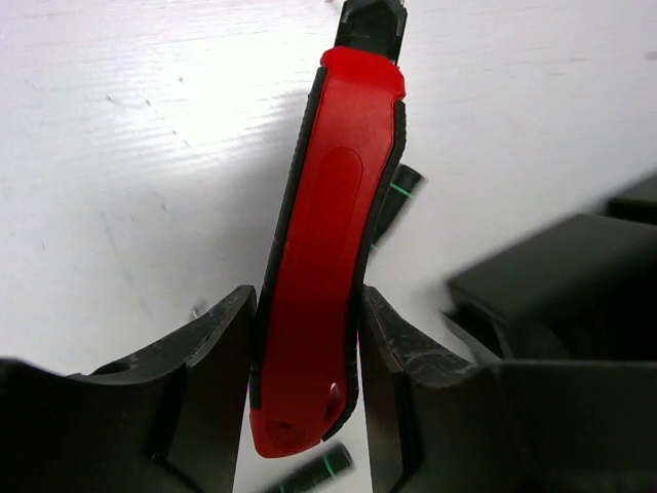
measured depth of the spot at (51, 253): 21.3 centimeters
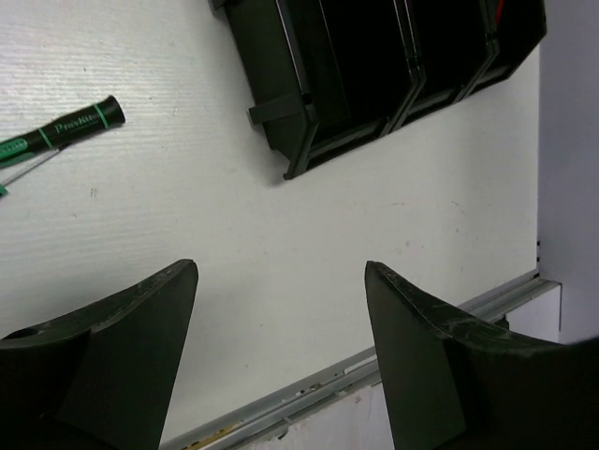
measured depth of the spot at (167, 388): 11.9 centimeters
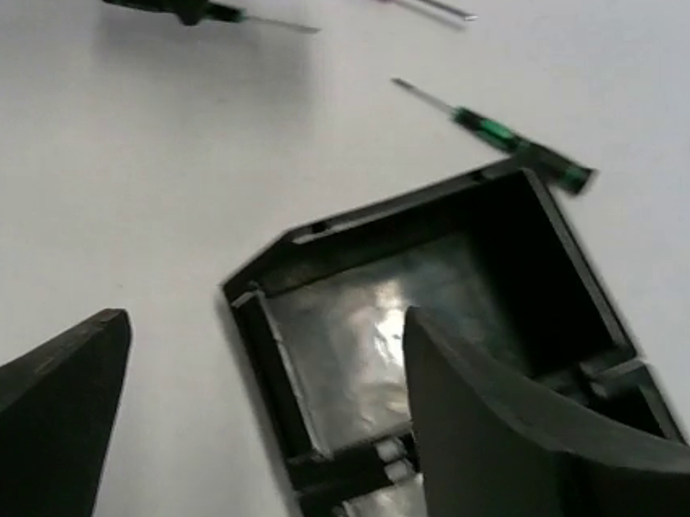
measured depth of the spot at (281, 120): 42.8 centimeters
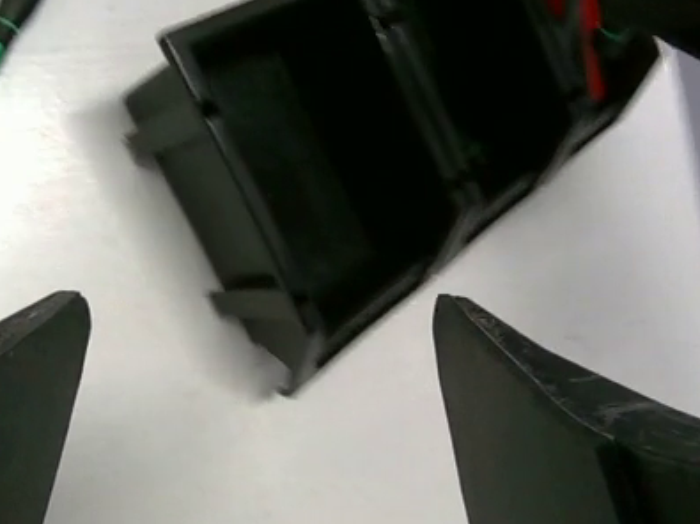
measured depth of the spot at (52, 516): 30.3 centimeters
